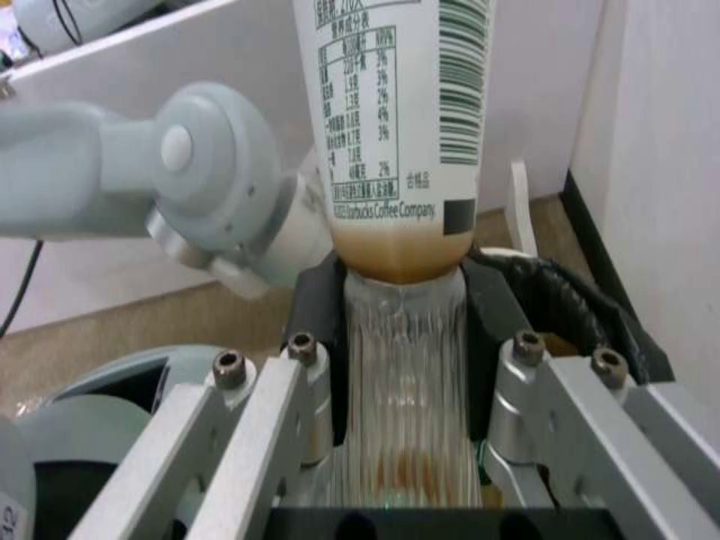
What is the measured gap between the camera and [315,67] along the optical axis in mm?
95

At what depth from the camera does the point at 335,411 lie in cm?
9.6

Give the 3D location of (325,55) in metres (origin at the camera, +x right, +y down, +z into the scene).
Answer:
(-0.009, -0.040, 0.091)

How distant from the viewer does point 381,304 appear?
0.104 m

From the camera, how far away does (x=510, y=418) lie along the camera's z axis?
0.288 feet

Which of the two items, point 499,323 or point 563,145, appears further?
point 563,145

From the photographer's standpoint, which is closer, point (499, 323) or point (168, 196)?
point (499, 323)

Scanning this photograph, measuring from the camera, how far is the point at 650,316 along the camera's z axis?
49.8 centimetres

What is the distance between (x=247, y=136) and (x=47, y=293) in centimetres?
91.0

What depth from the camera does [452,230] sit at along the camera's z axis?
9.8 cm

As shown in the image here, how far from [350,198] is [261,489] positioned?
5.9 cm

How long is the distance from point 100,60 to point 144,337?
0.565 meters

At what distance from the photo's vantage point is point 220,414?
0.079 meters

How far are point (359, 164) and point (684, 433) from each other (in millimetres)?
78

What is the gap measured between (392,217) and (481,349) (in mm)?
34

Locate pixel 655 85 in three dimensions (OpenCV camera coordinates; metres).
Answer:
(0.343, -0.161, 0.423)

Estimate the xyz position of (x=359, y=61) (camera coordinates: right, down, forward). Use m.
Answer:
(0.000, -0.038, 0.087)

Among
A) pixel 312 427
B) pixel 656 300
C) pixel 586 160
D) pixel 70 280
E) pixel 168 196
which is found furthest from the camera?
pixel 70 280

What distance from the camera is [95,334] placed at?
3.062 ft

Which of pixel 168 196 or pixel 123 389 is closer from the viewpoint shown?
pixel 168 196

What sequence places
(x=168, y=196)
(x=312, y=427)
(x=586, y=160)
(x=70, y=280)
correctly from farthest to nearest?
(x=70, y=280)
(x=586, y=160)
(x=168, y=196)
(x=312, y=427)

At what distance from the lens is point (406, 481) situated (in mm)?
103
